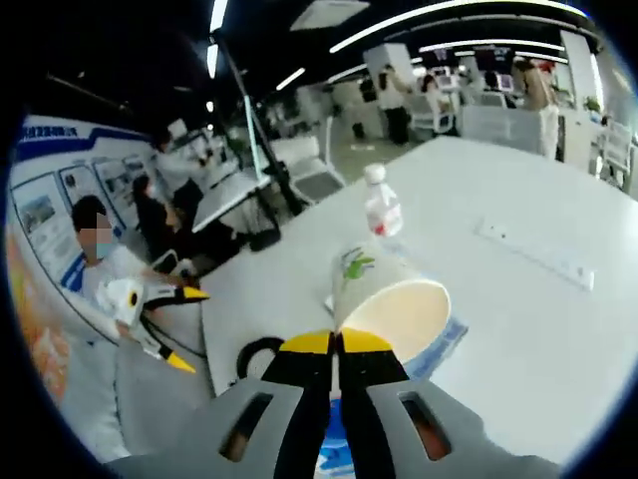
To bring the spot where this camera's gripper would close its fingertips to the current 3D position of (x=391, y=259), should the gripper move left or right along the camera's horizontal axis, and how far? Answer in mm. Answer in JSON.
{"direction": "right", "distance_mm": 27}

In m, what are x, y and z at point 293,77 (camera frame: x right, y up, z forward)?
(-0.755, 3.212, 3.438)

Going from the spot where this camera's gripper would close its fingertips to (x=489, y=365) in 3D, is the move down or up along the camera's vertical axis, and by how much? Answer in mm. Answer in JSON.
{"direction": "down", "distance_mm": 114}

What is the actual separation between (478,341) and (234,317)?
442mm

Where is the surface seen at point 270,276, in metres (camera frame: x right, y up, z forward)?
(-0.135, -0.098, 0.460)

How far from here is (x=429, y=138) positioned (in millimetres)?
2697

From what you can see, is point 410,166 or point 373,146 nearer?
point 410,166

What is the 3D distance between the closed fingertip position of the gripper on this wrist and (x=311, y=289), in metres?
0.273

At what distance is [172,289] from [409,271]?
35.6 centimetres

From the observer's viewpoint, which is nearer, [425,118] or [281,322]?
[281,322]

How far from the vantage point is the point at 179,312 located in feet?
1.238

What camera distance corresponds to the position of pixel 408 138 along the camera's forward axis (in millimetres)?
3117

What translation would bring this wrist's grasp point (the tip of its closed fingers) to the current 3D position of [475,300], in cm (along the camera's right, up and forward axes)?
(20.8, -4.7, 12.8)

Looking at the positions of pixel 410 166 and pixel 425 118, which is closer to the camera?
pixel 410 166

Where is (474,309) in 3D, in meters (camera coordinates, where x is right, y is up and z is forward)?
(0.212, -0.113, 0.246)

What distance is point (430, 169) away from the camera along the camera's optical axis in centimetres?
63.1

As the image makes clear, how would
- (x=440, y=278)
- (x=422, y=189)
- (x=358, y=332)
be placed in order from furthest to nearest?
(x=422, y=189), (x=440, y=278), (x=358, y=332)

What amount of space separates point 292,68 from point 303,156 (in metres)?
3.085

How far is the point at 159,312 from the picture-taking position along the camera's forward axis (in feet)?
1.067

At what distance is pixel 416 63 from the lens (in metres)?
2.447

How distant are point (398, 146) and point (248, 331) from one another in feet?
12.034

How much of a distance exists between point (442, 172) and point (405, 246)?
1.184 feet

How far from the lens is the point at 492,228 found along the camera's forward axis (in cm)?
34.5

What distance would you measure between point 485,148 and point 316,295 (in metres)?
0.861

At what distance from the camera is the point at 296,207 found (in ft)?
2.615

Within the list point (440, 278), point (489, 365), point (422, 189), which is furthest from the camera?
point (422, 189)

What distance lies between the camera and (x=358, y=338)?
0.091 m
